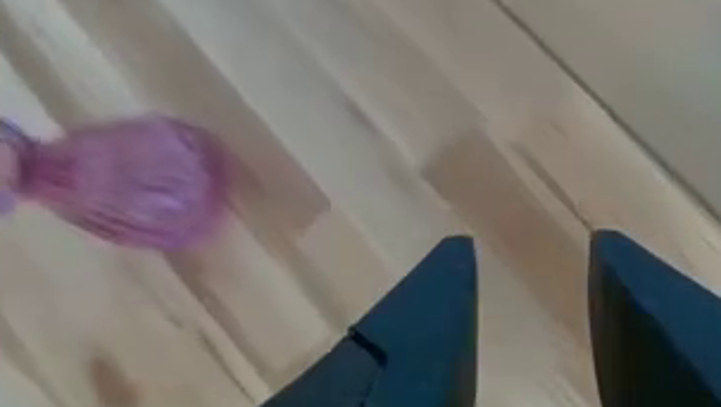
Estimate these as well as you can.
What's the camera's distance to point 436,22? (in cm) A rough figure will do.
roughly 40 centimeters

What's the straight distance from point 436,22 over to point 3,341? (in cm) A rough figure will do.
roughly 29 centimeters

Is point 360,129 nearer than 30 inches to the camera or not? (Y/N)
Y

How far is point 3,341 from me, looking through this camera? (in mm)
roughly 449 millimeters

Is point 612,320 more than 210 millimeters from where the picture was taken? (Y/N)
N

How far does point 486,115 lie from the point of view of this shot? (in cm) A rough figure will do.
roughly 39 centimeters

